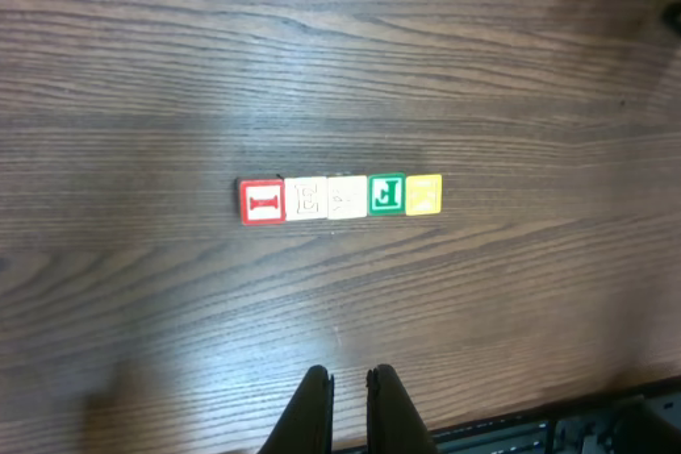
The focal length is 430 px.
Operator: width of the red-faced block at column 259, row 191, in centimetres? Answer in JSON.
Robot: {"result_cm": 2.8}
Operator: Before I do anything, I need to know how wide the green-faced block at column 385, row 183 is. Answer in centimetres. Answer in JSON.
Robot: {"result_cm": 2.7}
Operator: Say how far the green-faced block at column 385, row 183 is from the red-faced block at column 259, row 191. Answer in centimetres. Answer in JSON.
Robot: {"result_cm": 9.1}
